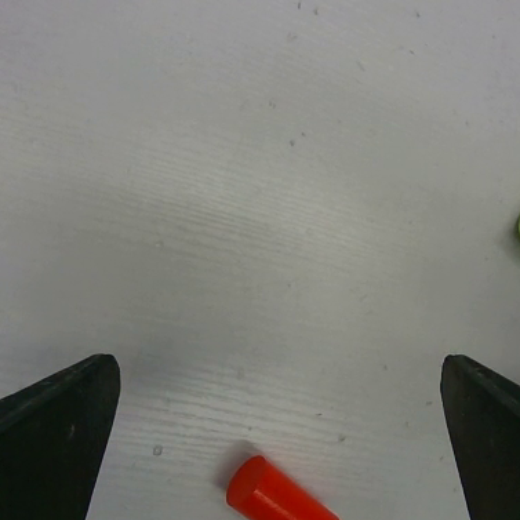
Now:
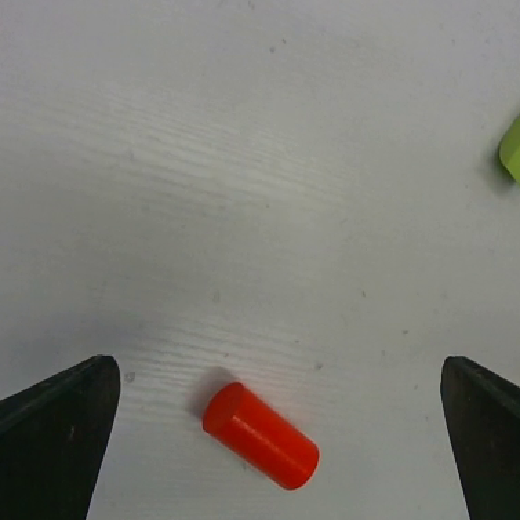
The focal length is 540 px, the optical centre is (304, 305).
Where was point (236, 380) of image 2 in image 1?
[259, 453]
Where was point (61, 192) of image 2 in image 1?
[97, 280]
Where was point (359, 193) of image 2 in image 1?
[378, 270]
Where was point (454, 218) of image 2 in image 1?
[475, 290]
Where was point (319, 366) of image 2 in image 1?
[342, 438]
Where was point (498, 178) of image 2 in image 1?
[518, 250]
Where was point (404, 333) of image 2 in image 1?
[428, 404]
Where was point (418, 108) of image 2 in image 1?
[435, 187]
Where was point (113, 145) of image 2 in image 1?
[146, 236]
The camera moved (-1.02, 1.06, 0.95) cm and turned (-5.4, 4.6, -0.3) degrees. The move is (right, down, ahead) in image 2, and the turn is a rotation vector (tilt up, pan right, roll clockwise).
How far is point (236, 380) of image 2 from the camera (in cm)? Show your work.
In image 1: (259, 453)
Lens distortion: small
With the camera's turn undone = (259, 453) rotated by (5.4, -4.6, 0.3) degrees = (216, 400)
Parallax in x = 216 − 236 = -20 px
Pixels from centre = 216 − 304 = -88 px
Depth = (focal length × move right − pixels from centre × move ahead) ÷ parallax = (540 × (-1.02) − (-88) × 0.95) ÷ (-20) = (-550.8 − (-83.6)) ÷ (-20) = -467.2 ÷ (-20) = 23.4 cm
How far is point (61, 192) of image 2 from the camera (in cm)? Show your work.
In image 1: (97, 280)
Lens distortion: small
With the camera's turn undone = (97, 280) rotated by (5.4, -4.6, 0.3) degrees = (44, 226)
Parallax in y = 226 − 192 = 34 px
Pixels from centre = 226 − 305 = -79 px
Depth = (focal length × move down − pixels from centre × move ahead) ÷ parallax = (540 × 1.06 − (-79) × 0.95) ÷ 34 = (572.4 − (-75.05)) ÷ 34 = 647.45 ÷ 34 = 19.0 cm
